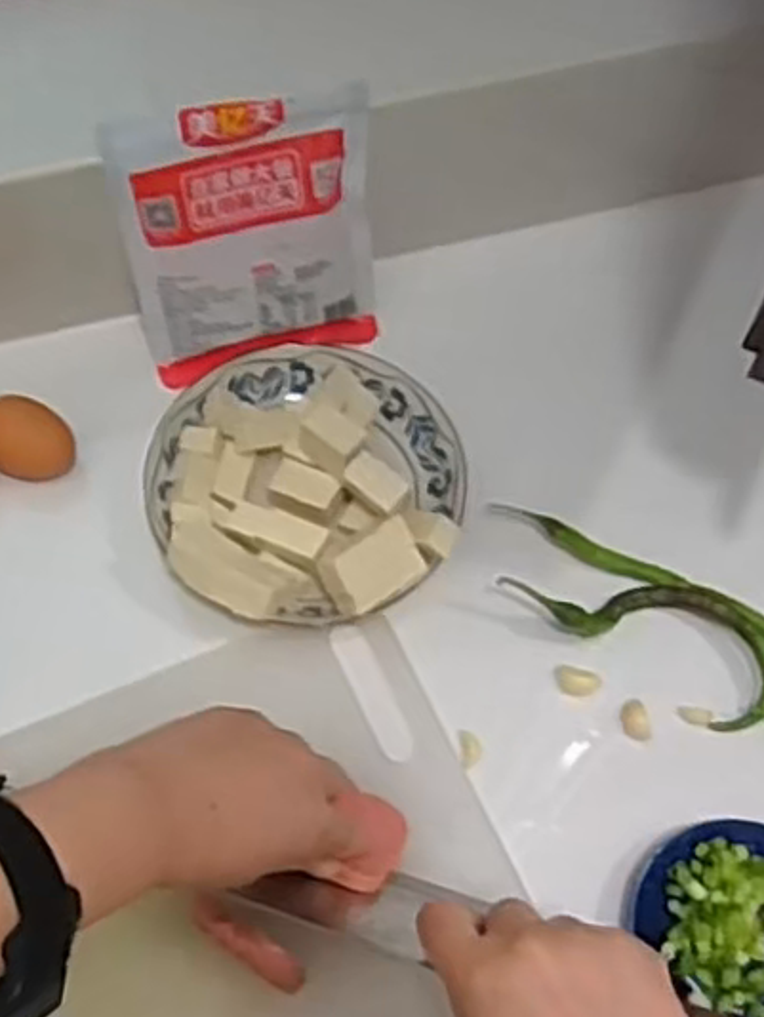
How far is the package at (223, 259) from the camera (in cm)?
65.9
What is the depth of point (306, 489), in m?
0.603
